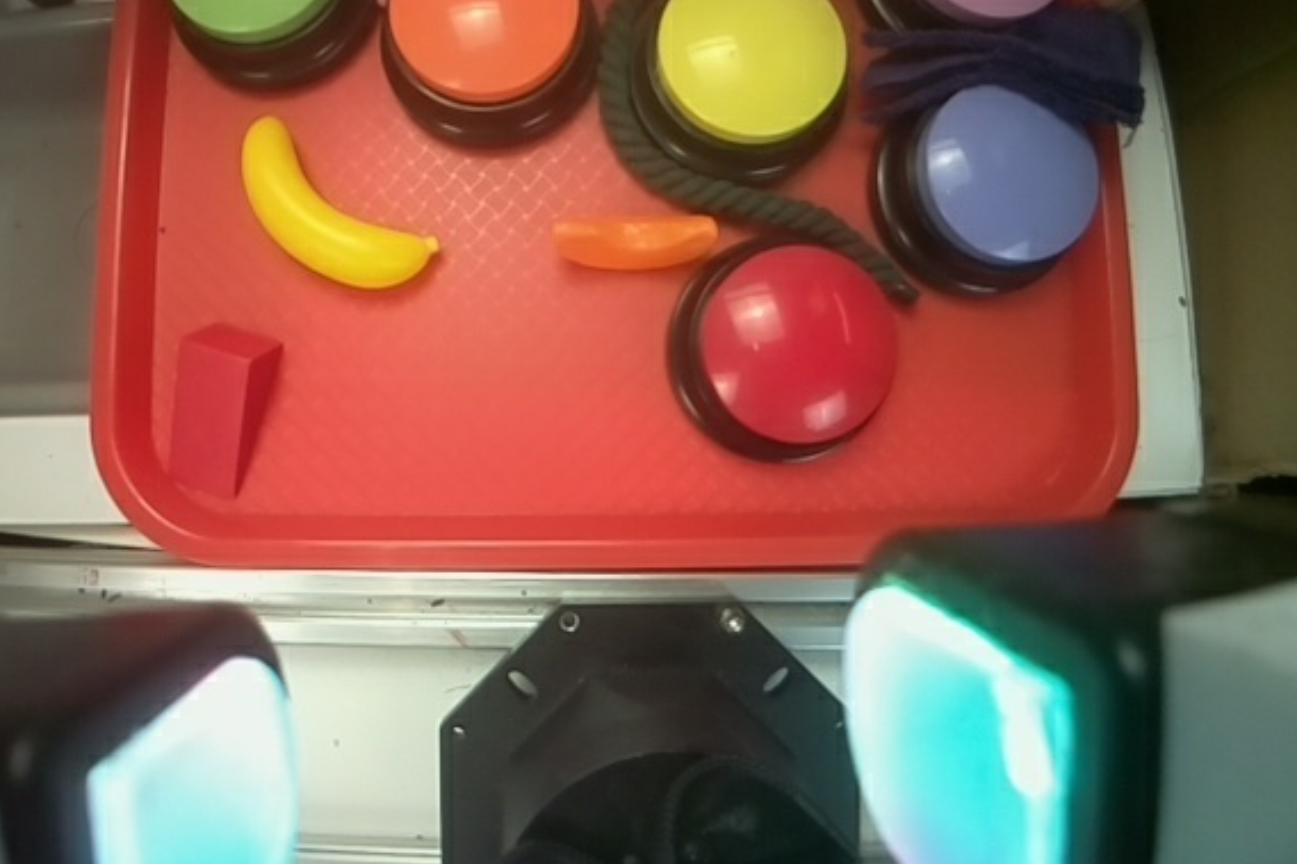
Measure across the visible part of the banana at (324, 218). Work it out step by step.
Actual size ~ 7.9 cm
Opposite edges: (242, 155), (407, 281)
Apparent size = sqrt((407 - 242)**2 + (281 - 155)**2) = 208 px
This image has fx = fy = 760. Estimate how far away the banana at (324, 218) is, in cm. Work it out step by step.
Depth = focal length * actual size / apparent size = 760 * 7.9 / 208 = 28.9 cm
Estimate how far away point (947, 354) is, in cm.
29.5
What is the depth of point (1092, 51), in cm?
28.1
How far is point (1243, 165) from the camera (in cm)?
27.5
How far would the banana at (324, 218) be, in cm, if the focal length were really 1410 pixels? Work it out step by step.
Depth = focal length * actual size / apparent size = 1410 * 7.9 / 208 = 53.6 cm
